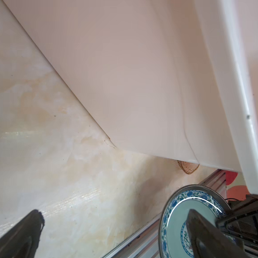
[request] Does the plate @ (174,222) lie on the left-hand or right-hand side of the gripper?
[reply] right
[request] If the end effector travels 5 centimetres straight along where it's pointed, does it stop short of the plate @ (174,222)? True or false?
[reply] true
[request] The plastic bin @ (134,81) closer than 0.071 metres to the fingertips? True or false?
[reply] false
